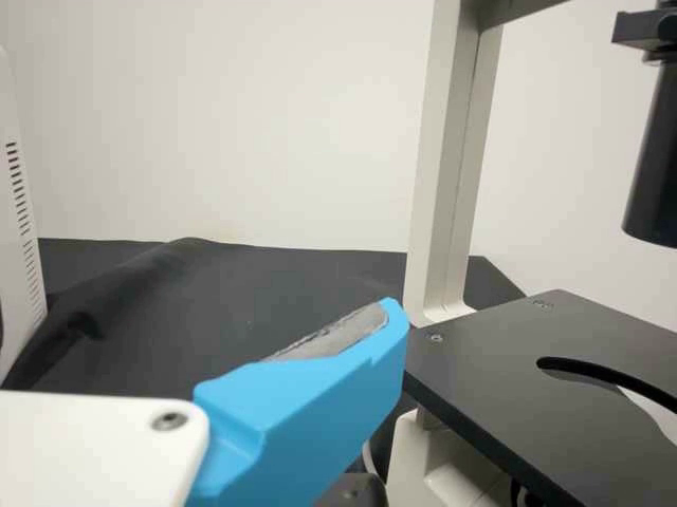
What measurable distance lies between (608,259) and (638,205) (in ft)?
3.23

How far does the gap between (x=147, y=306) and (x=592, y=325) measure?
2.106ft

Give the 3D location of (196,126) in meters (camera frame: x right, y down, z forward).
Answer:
(-0.320, -0.283, 1.035)

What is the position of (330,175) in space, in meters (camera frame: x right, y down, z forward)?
(-0.020, -0.177, 1.055)

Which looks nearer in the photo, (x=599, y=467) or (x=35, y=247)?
(x=599, y=467)

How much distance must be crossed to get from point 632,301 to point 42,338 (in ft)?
3.82

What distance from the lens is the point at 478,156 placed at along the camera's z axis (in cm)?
31.8

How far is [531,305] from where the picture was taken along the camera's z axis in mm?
329

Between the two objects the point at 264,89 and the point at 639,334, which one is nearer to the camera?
the point at 639,334

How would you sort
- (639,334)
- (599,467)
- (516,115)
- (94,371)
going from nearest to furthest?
(599,467) → (639,334) → (94,371) → (516,115)

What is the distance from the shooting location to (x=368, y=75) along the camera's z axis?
992 millimetres

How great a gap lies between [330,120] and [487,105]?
74.7cm

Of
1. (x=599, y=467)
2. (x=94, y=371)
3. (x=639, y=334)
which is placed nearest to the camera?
(x=599, y=467)

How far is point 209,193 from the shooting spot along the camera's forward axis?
3.538 feet

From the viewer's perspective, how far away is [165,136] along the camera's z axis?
1045 millimetres

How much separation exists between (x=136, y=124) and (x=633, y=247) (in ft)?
3.77

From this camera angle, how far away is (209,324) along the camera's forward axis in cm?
69.4

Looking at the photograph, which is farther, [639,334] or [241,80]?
[241,80]

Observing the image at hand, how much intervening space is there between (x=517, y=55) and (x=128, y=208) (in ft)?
3.03

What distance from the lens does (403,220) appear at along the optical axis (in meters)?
1.10

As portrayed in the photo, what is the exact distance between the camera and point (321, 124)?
1022mm

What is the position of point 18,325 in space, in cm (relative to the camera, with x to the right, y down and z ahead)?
(-36.6, 8.4, 53.2)

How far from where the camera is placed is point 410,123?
1.02 metres
